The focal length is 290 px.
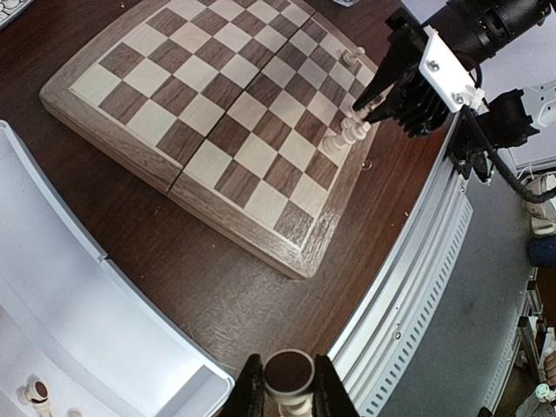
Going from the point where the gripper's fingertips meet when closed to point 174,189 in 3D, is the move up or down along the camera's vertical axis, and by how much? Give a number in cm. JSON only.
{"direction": "up", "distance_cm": 7.3}

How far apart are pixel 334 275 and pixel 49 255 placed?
0.862ft

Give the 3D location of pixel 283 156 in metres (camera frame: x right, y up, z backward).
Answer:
(-0.002, 0.053, -0.255)

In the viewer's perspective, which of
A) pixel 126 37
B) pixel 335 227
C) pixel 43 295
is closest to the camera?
pixel 43 295

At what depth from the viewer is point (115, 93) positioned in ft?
0.629

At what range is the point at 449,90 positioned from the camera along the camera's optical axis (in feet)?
0.473

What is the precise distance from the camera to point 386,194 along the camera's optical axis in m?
0.345

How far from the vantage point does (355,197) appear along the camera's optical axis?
32.0cm

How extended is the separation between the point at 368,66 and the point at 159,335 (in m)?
0.376

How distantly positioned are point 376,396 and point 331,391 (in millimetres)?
305

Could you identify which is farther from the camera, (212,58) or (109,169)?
(212,58)

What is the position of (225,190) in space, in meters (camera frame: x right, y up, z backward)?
(-0.048, 0.021, -0.226)

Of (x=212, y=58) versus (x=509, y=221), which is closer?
(x=212, y=58)

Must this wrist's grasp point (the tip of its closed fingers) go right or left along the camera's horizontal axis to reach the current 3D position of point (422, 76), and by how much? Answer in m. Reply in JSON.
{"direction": "right", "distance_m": 0.078}

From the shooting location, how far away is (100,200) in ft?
0.660

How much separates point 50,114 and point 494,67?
805 mm

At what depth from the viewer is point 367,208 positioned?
1.076 ft

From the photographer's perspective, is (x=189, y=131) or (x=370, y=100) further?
(x=370, y=100)

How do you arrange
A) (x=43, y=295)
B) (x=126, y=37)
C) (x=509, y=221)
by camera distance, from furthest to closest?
(x=509, y=221) > (x=126, y=37) > (x=43, y=295)

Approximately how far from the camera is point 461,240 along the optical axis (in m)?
0.418

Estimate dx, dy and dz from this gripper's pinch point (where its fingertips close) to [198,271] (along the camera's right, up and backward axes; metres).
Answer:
(-0.074, 0.008, -0.139)

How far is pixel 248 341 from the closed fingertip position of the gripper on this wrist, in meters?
0.165

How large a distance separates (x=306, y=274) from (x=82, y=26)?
12.90 inches

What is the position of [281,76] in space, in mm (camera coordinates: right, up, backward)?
(-4, 138, -266)

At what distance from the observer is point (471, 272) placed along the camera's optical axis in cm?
42.5

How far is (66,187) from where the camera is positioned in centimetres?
18.8

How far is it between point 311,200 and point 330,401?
0.209 m
